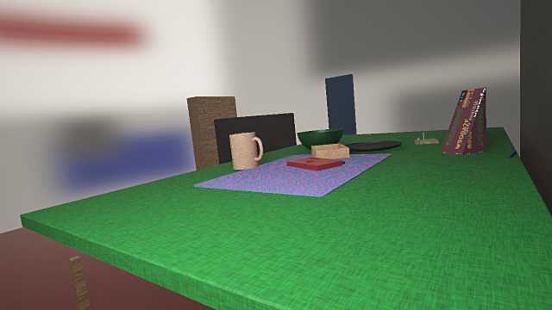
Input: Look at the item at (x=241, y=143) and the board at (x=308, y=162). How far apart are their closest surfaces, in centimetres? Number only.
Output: 7
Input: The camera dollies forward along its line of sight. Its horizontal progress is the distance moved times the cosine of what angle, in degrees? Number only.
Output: 7
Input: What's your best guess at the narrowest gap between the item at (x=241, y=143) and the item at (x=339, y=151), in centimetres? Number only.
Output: 16
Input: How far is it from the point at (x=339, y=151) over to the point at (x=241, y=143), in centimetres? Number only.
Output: 30
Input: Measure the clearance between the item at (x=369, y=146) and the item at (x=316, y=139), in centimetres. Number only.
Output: 3
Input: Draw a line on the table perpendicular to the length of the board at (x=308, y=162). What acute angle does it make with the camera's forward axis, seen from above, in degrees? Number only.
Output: 60
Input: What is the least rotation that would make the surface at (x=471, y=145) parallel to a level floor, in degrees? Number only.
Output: 90
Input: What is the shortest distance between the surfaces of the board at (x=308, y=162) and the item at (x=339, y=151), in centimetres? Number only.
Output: 2
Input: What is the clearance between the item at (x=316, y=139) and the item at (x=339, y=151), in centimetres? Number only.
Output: 7
